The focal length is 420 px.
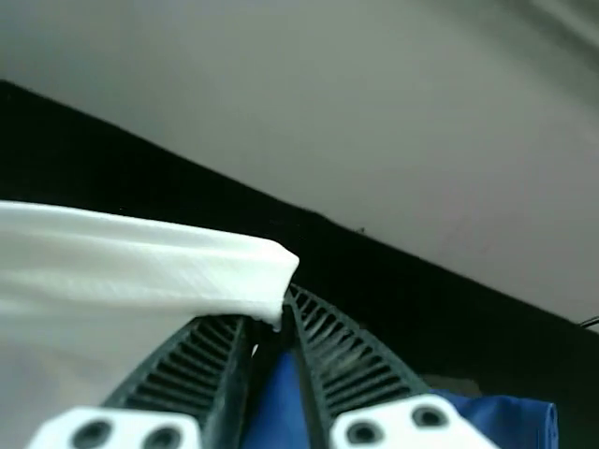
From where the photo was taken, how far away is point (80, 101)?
0.374 m

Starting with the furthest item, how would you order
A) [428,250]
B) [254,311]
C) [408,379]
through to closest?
[428,250]
[254,311]
[408,379]

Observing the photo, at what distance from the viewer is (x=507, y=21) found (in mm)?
259

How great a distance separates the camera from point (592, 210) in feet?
1.225

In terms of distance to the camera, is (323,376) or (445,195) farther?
(445,195)

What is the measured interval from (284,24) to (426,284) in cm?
28.5

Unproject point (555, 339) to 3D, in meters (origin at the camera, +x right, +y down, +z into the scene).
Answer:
(0.282, 0.131, 0.461)

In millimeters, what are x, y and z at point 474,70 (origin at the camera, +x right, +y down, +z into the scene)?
(121, -100, 289)

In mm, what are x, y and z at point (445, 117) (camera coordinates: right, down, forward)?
(114, -76, 322)

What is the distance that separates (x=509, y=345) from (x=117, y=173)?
412 mm

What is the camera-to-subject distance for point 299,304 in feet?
0.400

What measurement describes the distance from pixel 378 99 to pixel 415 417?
0.907ft

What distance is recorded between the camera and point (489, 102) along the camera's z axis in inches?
12.04

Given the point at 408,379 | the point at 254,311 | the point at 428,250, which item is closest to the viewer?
the point at 408,379

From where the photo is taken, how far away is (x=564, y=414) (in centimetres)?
40.7

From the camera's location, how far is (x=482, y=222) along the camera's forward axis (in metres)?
0.402

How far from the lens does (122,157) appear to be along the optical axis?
0.382 m

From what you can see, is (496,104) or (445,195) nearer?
(496,104)

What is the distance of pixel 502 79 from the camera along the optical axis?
0.290 meters

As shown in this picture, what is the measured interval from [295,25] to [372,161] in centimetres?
13.3

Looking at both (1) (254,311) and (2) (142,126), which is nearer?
(1) (254,311)

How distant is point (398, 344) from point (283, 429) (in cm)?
18.5

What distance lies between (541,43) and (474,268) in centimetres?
24.9
